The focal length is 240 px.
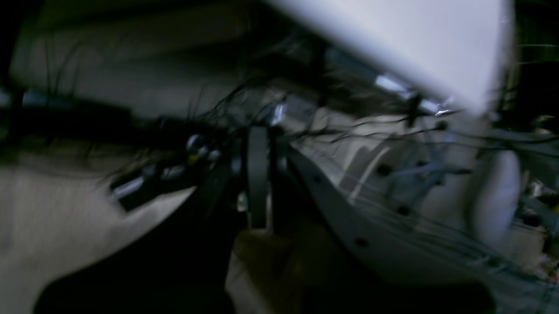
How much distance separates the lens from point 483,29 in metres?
0.22
